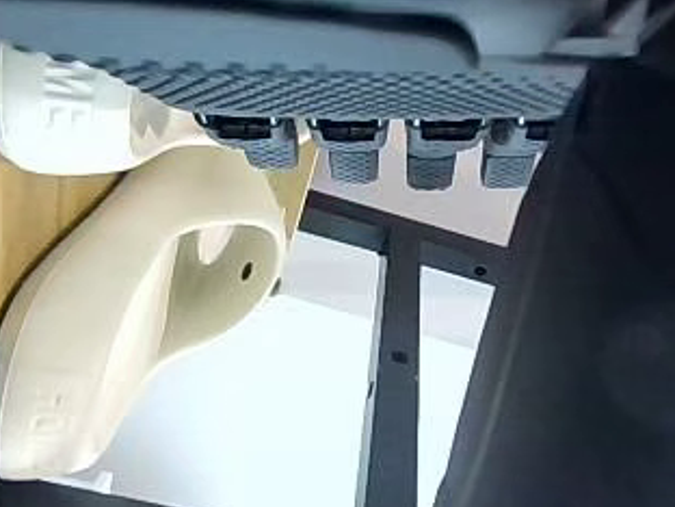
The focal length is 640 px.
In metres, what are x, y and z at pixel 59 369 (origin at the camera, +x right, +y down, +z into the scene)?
(-0.094, 0.039, 0.234)

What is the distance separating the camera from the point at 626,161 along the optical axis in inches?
1.87

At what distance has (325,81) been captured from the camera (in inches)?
2.68

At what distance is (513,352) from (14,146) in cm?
16.9

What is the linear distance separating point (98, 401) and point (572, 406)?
0.226 m

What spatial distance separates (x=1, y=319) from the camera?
0.733 ft

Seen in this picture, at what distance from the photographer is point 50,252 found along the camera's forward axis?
9.34 inches

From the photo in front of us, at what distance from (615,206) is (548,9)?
1.6 cm

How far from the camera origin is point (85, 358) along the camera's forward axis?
23.6 centimetres

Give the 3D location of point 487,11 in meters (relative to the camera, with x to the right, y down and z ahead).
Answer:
(0.011, -0.018, 0.047)

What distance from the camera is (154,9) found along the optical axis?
5.4cm

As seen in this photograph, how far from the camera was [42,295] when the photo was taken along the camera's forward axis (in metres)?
0.227

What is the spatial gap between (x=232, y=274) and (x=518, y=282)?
0.267 m

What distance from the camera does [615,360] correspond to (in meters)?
0.044

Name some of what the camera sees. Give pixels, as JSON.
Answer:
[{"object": "cream slipper", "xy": [124, 315]}]
